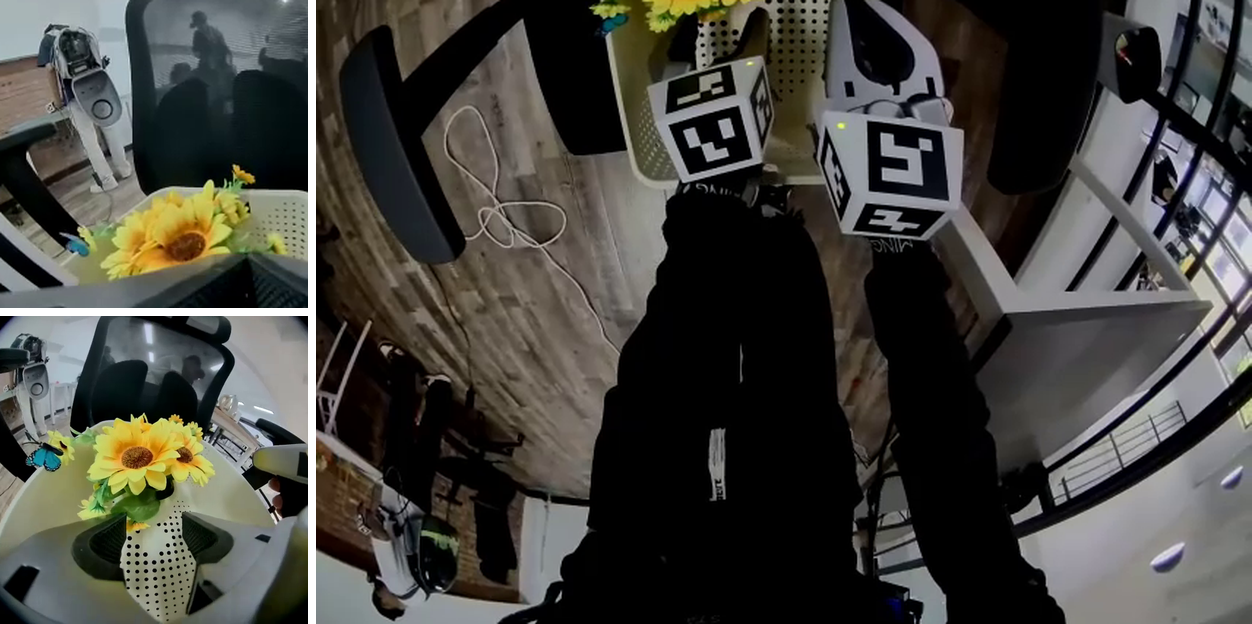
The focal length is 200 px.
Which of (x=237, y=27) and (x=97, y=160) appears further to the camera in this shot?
(x=97, y=160)

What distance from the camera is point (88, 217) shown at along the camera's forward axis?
155.9cm

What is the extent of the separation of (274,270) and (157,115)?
0.37m

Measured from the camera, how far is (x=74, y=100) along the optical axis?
1594mm

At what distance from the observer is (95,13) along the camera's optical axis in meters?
2.25

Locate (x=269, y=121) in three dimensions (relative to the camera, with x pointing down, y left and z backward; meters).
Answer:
(-0.052, -0.171, -0.266)

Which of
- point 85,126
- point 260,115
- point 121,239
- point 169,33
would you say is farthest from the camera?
point 85,126

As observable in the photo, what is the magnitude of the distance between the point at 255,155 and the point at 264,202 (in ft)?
0.35

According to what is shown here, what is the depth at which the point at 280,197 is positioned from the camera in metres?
0.19

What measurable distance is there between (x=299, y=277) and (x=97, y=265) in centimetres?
23.5

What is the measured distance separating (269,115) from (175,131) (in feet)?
0.61

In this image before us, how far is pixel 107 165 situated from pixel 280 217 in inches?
67.47

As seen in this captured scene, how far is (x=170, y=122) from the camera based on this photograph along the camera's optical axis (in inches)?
15.70

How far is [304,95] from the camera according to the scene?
220 mm

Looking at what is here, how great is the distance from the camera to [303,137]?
23.2cm

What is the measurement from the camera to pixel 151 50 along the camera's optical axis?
414mm

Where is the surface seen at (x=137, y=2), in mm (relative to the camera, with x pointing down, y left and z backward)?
(-348, 70, -429)

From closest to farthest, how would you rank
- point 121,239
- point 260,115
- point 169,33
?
point 121,239 < point 260,115 < point 169,33

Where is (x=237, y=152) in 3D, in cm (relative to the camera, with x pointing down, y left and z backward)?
(-0.2, -13.7, -31.3)

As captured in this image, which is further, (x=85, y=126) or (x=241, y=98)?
(x=85, y=126)

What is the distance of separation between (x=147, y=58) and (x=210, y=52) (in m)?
0.15

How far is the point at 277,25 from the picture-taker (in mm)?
231
